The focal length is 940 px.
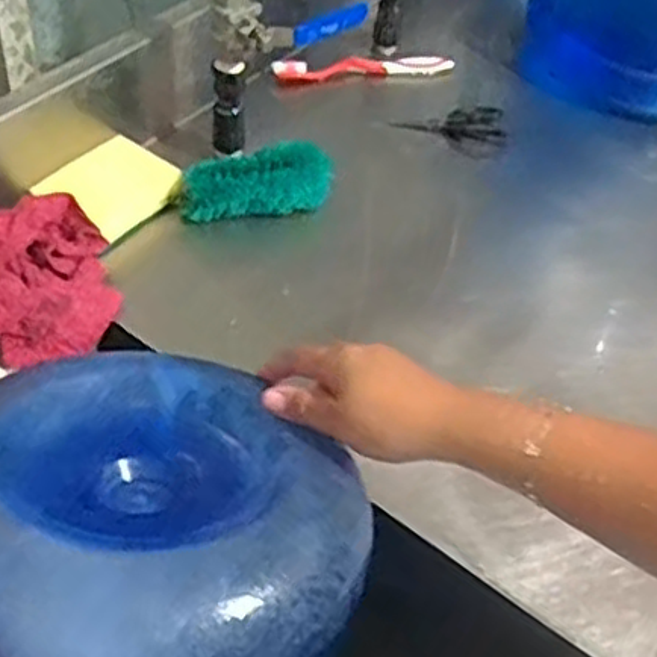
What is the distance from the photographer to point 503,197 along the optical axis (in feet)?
2.890

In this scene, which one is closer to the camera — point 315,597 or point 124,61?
point 315,597

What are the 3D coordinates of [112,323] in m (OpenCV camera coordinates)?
(-0.159, -0.004, 0.695)

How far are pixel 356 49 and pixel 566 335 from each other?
1.345 ft

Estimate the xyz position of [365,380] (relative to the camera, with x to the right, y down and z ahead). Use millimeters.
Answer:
(20, 28, 514)

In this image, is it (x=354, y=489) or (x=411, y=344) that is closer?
(x=354, y=489)

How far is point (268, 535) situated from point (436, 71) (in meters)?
0.623

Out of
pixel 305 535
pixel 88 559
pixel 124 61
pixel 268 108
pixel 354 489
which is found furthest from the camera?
pixel 268 108

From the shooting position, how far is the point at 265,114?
3.129 ft

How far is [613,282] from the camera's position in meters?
0.811

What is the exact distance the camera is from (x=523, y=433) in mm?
465

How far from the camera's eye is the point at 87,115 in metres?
0.788

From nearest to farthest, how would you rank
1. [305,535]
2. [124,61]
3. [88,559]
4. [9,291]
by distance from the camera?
[88,559] → [305,535] → [9,291] → [124,61]

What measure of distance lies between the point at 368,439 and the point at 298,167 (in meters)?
0.334

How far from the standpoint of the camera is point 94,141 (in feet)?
2.610

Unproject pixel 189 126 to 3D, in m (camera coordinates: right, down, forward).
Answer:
(-0.126, -0.184, 0.855)

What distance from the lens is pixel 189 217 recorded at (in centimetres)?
76.7

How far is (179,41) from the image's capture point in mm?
806

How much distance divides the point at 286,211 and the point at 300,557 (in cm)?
37.6

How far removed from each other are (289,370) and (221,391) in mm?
44

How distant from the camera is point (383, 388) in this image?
1.664 feet

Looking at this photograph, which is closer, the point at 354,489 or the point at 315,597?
the point at 315,597

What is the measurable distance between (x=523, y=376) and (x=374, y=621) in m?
0.264
